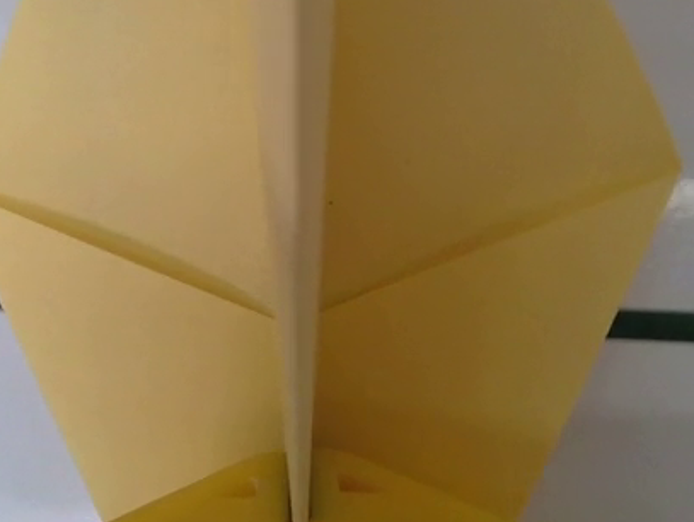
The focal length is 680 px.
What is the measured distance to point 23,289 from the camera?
0.307 ft

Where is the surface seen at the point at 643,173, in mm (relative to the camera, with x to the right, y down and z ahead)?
(36, -11, 85)

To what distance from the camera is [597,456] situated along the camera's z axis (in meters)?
0.093

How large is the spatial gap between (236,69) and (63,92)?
0.084 ft

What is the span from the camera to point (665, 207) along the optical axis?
0.086 metres

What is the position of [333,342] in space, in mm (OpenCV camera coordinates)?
(-2, 10, 87)

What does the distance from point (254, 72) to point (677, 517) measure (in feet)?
0.266

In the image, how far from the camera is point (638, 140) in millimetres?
85

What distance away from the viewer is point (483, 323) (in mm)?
87

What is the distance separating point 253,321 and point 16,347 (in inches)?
1.71

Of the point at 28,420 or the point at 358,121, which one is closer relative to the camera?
the point at 358,121

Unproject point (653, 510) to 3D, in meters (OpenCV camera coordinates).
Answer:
(0.040, 0.033, 0.093)

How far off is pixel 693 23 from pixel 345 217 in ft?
0.156

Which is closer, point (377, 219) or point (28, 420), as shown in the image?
point (377, 219)

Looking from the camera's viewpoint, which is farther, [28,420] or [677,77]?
[28,420]

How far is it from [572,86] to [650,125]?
0.011 metres

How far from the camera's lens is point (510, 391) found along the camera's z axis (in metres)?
0.090

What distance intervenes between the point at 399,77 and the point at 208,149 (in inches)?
1.09

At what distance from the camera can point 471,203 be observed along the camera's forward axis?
8.5cm

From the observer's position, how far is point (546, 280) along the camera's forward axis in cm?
8.7

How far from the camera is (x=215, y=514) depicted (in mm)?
72
